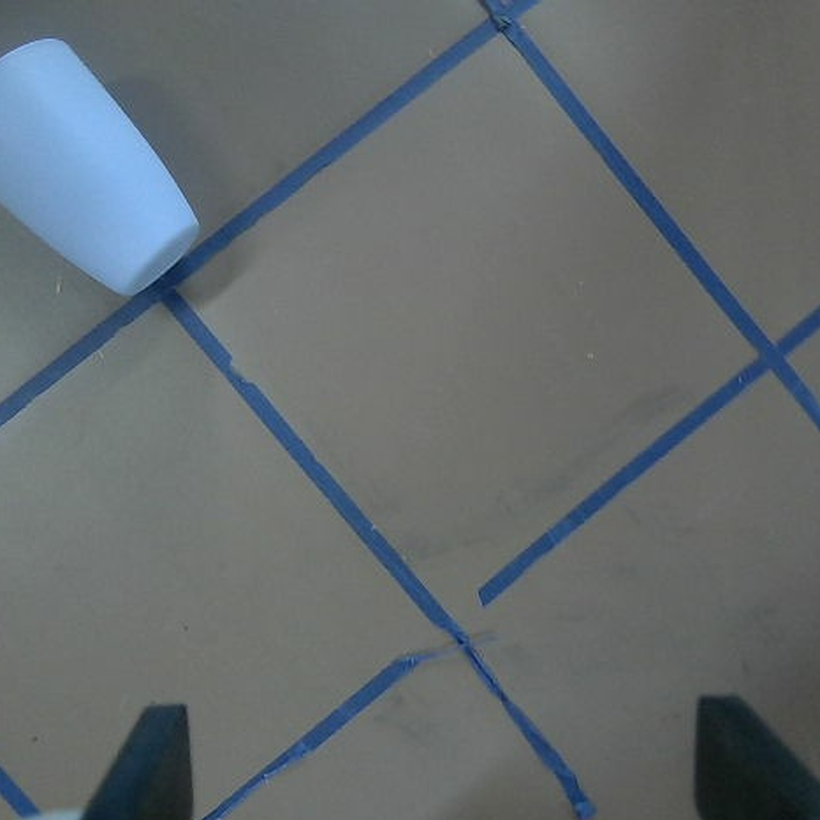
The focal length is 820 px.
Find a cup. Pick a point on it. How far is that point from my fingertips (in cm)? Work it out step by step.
Where the fingertips would meet: pixel (437, 719), depth ≈ 16.0 cm
Cup: pixel (39, 132), depth ≈ 37.0 cm
Forward = object depth − fingertip depth = 37.0 − 16.0 = 21.0 cm
Right of the fingertips ≈ -16.4 cm
Down from the fingertips ≈ -19.0 cm
Straight-line distance = √(forward² + right² + down²) = √(21.0² + (-16.4)² + (-19.0)²) = 32.7 cm
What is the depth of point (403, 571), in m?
0.454
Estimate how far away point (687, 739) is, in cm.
46.5
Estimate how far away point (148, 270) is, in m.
0.400
